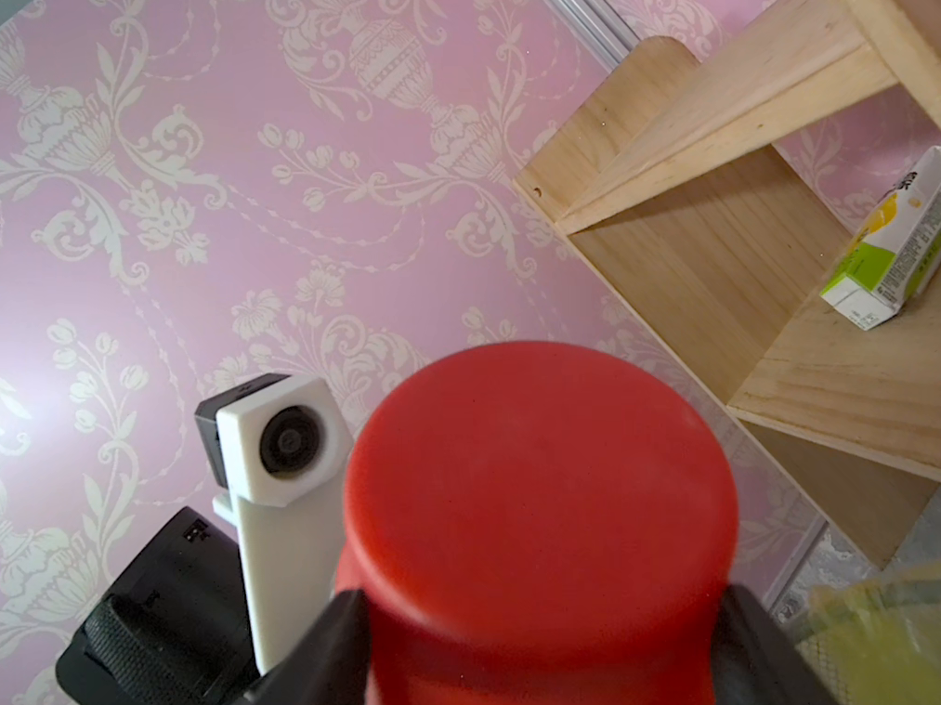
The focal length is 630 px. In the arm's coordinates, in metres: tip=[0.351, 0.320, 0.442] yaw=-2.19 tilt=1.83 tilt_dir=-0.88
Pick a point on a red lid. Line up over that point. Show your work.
Red lid: pixel (542, 493)
Spot straight below the gripper: (537, 624)
Offset right in the picture ≈ 0.014 m
Offset up in the picture ≈ -0.001 m
Picture right, in the arm's axes = (cos(yaw), sin(yaw)) = (cos(-2.19), sin(-2.19)) = (-0.580, -0.814)
Picture up, in the arm's axes = (-sin(yaw), cos(yaw)) = (0.814, -0.580)
Move = offset right * picture right + offset up * picture up = 0.014 * (-0.580, -0.814) + (-0.001) * (0.814, -0.580) = (-0.009, -0.011) m
Target = tip + move = (0.351, 0.320) + (-0.009, -0.011) = (0.342, 0.309) m
Length of the move = sqrt((-0.009)^2 + (-0.011)^2) = 0.014 m
Lined up already (within 0.02 m)? 0.014 < 0.02, so yes
